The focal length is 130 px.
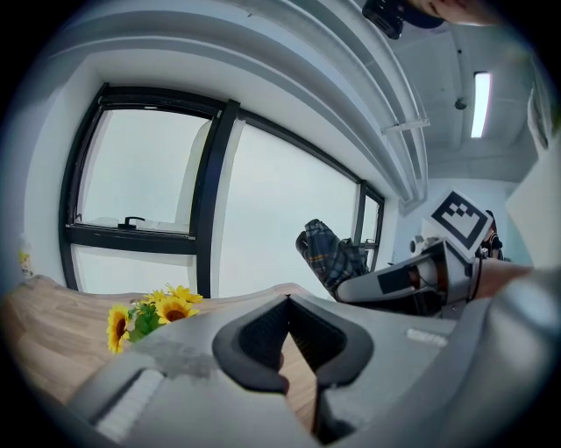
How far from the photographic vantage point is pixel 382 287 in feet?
0.339

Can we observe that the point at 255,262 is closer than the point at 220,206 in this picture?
No

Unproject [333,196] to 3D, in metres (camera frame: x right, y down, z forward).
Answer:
(0.529, -0.302, 1.295)

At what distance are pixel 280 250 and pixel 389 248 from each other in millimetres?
2017

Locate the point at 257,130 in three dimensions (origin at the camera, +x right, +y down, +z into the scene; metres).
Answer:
(-0.177, -0.678, 0.814)

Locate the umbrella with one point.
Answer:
(331, 255)

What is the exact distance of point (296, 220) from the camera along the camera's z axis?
1.058 m

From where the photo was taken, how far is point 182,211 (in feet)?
2.068

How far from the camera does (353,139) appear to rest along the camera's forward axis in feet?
2.977

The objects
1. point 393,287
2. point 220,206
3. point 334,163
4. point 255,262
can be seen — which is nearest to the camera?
point 393,287

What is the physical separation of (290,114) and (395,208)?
221.0cm

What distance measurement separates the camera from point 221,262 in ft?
2.531

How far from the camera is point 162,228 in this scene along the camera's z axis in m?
0.585

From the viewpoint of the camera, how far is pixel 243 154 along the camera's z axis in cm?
78.7

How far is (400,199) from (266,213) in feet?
7.886

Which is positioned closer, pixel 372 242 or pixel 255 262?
pixel 255 262

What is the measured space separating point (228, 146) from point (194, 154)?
211mm

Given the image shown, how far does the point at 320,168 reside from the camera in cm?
116.9
